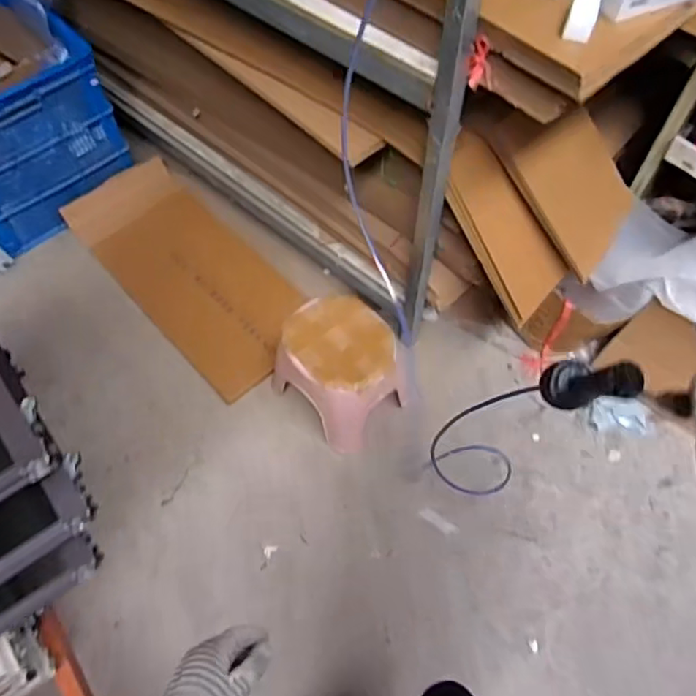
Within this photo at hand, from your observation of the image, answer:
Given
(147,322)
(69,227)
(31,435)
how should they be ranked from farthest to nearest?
(69,227) > (147,322) > (31,435)

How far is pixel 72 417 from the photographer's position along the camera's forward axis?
161.5 cm

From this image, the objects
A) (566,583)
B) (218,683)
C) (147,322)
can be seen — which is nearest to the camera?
(218,683)

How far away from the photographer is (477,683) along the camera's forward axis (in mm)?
1302

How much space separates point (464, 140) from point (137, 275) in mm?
1333

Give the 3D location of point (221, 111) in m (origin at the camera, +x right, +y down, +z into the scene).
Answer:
(-0.396, -0.731, 1.839)

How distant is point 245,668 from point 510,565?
108.4 centimetres

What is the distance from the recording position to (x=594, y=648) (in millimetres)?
1448

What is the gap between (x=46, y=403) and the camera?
1645mm

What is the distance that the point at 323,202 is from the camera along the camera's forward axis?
170.2 cm

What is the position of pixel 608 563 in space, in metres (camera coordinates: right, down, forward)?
(0.677, 0.562, 1.496)

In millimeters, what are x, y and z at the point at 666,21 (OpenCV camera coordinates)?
(557, -570, 1055)

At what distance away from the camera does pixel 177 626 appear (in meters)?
1.407

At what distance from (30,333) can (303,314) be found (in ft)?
2.780

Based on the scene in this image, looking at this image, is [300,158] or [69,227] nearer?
[300,158]

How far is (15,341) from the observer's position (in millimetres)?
1686

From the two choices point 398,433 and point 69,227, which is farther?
point 69,227

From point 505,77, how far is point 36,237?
1.667 metres

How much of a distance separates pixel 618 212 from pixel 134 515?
1.485 meters

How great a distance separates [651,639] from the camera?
1.369m

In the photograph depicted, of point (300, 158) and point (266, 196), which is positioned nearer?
point (300, 158)

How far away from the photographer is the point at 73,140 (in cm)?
190.8

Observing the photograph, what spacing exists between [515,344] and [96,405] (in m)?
1.246
